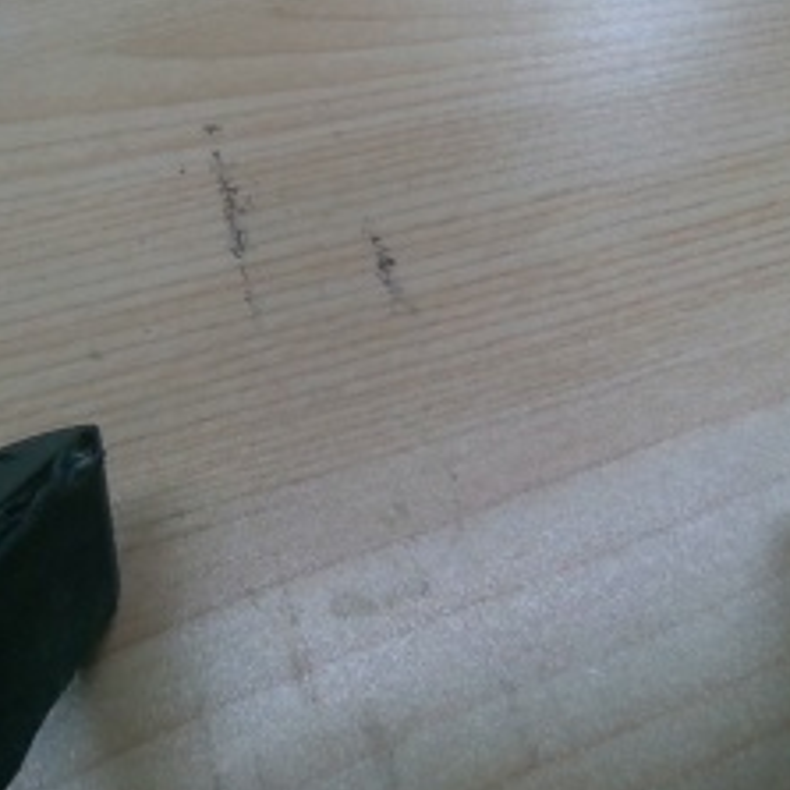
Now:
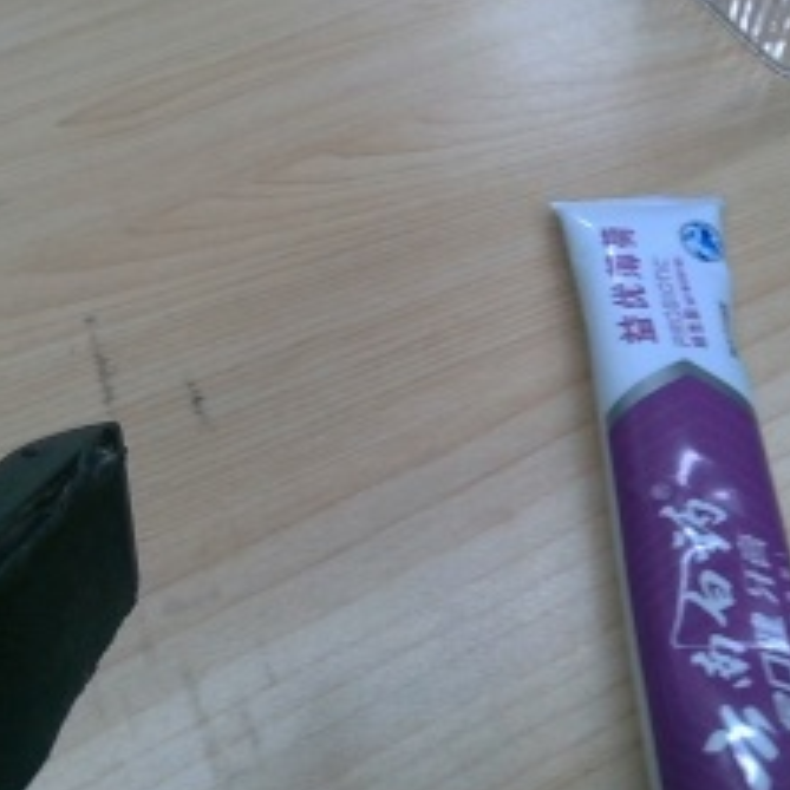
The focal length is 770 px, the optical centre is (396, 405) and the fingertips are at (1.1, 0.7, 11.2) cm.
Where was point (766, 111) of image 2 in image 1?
out of view
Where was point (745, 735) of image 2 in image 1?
out of view
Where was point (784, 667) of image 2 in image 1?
out of view
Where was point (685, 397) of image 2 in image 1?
out of view
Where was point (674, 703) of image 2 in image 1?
out of view
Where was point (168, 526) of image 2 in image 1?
[338, 460]
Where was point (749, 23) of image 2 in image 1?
out of view
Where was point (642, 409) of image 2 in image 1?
out of view
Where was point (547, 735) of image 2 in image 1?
out of view
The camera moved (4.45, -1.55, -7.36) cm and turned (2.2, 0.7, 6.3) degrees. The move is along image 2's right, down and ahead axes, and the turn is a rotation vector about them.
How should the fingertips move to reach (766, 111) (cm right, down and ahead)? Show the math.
Match in image 1: out of view, so can't triangulate
Depth: about 23.0 cm
Right of the camera: about 11.2 cm
Down from the camera: about -8.9 cm
From the fingertips = (right, down, depth) - fingertips = (11.2, -8.9, 23.0) - (1.1, 0.7, 11.2) = (10.1, -9.6, 11.8) cm
Would the fingertips close on that exact spot? no
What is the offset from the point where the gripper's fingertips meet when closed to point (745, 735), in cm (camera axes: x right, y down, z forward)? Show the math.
Match in image 1: out of view, so can't triangulate
Depth: about 12.8 cm
Right of the camera = (x - centre x) * depth / focal length = (745 - 396) * 12.8 / 770 = 5.8 cm
Down from the camera = (y - centre y) * depth / focal length = (735 - 405) * 12.8 / 770 = 5.5 cm
From the fingertips = (right, down, depth) - fingertips = (5.8, 5.5, 12.8) - (1.1, 0.7, 11.2) = (4.7, 4.8, 1.6) cm
Would the fingertips close on that exact spot? no
